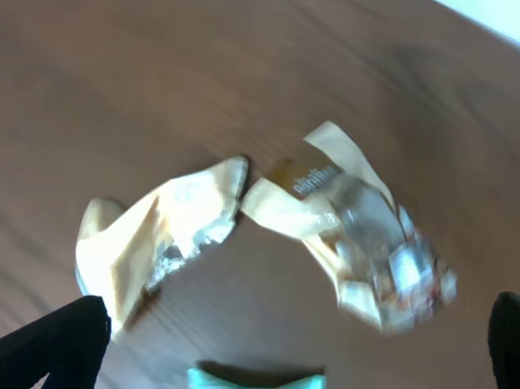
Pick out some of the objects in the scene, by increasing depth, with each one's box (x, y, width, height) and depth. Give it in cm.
- crumpled plastic wrapper: [76, 157, 172, 183]; 32.8 cm
- crumpled plastic wrapper: [241, 123, 215, 210]; 36.2 cm

